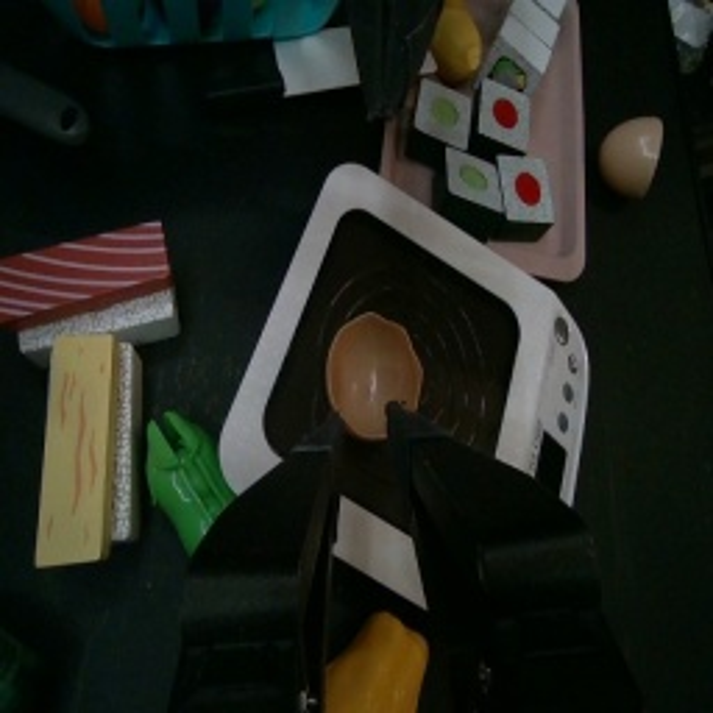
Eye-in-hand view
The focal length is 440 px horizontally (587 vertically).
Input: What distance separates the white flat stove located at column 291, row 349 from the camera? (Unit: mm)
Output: Depth: 204 millimeters.
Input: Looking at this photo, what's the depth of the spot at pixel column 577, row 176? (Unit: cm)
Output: Its depth is about 30.2 centimeters.
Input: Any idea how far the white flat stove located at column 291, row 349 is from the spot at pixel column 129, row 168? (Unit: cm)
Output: Around 13.2 centimeters, point to point.
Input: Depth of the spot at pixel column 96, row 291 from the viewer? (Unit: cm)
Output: Around 19.6 centimeters.
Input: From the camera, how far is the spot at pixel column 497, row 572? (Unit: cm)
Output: Depth: 7.1 centimeters.
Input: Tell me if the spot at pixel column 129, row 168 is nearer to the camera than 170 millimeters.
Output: No
